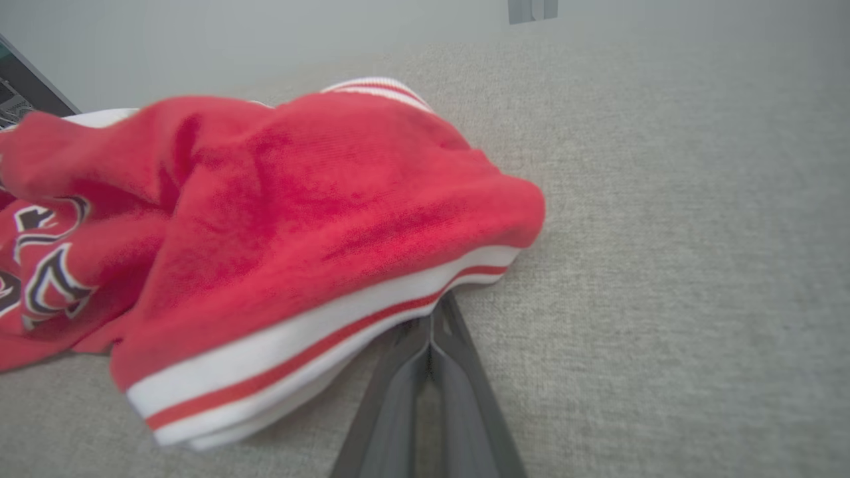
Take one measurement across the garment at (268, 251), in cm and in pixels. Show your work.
Real size ~ 7.4 cm
Endpoints: (253, 103), (285, 413)
Apparent size = sqrt((285 - 253)**2 + (413 - 103)**2) = 312 px
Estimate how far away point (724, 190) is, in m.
0.098
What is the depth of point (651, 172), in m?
0.110
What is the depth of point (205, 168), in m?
0.067
